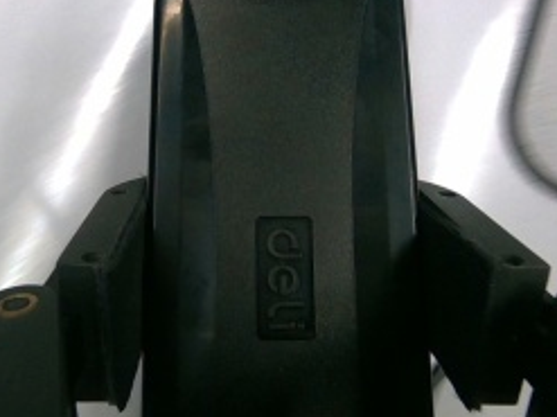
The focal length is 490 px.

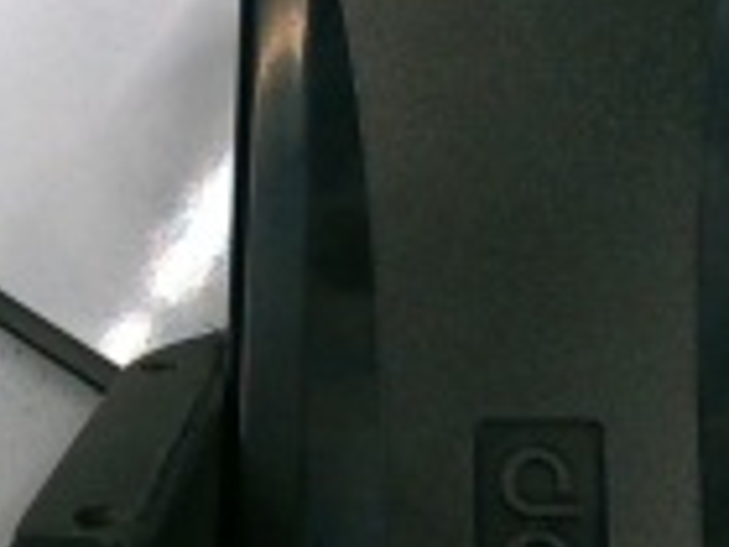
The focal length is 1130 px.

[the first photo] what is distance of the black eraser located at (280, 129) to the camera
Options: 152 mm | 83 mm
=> 83 mm
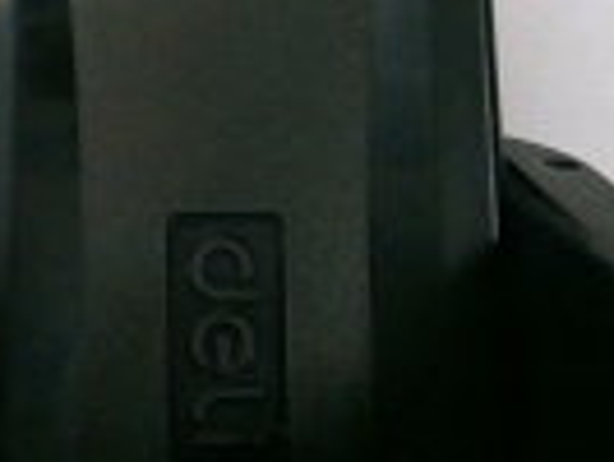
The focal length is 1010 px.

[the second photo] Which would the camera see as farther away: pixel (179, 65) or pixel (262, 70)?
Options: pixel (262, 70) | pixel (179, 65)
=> pixel (179, 65)
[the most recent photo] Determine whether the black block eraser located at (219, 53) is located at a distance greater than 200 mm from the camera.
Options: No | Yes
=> No
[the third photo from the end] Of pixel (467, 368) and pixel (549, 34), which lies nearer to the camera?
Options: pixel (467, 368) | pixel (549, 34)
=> pixel (467, 368)
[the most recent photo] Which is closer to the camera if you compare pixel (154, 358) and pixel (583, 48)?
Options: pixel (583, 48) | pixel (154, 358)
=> pixel (154, 358)
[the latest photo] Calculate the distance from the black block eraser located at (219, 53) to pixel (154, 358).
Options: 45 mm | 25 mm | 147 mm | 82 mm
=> 25 mm
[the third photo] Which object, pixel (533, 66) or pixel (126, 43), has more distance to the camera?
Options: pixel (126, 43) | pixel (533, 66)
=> pixel (533, 66)
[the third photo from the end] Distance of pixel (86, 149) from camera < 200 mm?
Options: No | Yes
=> Yes
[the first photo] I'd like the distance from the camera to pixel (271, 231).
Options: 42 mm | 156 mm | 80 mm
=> 80 mm
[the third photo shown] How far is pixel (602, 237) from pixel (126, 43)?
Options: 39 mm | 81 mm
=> 39 mm
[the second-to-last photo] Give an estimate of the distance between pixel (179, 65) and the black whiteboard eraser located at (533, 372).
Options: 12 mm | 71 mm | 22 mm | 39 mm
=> 71 mm
